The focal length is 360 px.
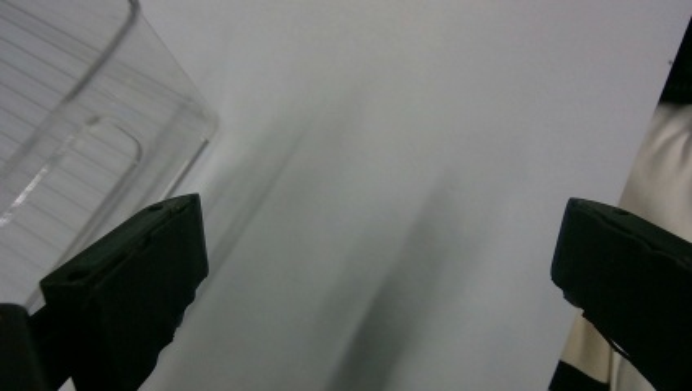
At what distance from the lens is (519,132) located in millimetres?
182

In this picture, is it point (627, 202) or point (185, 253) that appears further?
point (627, 202)

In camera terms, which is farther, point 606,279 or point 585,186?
point 585,186

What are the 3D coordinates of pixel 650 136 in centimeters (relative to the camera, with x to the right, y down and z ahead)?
(18.7, -3.7, 21.6)

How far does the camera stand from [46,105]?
0.596 feet

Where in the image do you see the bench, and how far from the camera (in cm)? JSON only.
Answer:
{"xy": [392, 163], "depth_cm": 17.6}

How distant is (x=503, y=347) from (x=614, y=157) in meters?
0.113

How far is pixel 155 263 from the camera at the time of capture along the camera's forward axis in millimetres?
70

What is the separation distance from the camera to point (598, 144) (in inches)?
7.13

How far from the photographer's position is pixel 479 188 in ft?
0.572

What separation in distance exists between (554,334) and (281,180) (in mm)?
145

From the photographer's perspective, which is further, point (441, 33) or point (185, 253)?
point (441, 33)

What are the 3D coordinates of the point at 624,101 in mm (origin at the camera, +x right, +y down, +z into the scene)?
(148, -50, 187)

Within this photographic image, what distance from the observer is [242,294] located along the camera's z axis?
160mm

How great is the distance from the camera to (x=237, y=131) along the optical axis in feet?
0.587

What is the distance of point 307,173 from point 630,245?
13.1 cm

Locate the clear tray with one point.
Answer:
(74, 153)

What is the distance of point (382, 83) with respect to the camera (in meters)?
0.187

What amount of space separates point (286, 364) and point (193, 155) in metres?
0.108
